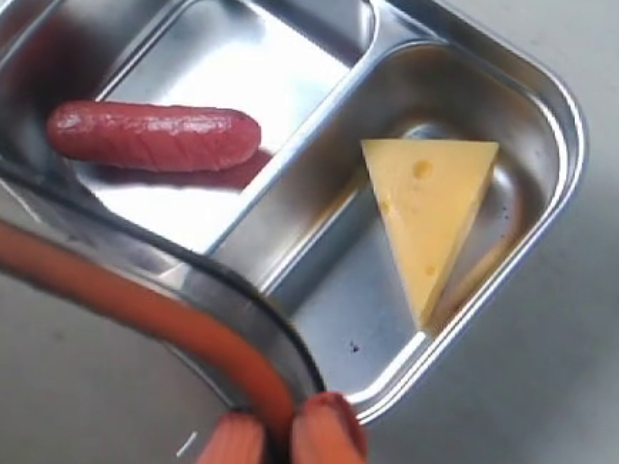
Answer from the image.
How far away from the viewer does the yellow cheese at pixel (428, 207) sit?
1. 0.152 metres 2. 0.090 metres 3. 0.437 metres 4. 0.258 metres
4
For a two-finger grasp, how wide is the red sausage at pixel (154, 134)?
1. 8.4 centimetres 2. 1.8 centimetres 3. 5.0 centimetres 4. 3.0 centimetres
4
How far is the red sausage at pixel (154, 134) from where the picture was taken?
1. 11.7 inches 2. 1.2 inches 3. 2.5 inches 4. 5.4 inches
1
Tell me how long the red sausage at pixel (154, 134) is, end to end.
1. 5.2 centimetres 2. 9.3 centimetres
2
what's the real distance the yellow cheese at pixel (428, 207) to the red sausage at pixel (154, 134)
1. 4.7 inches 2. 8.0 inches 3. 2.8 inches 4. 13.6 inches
1
